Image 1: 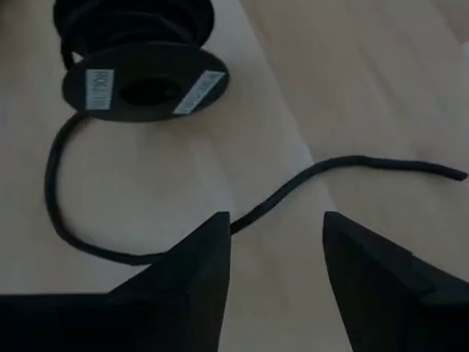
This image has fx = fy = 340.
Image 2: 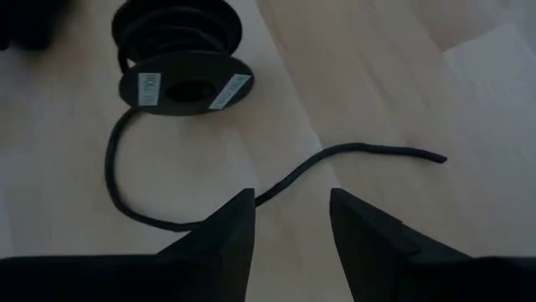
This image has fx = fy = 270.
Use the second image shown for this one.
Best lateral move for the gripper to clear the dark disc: right.
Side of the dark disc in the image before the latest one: left.
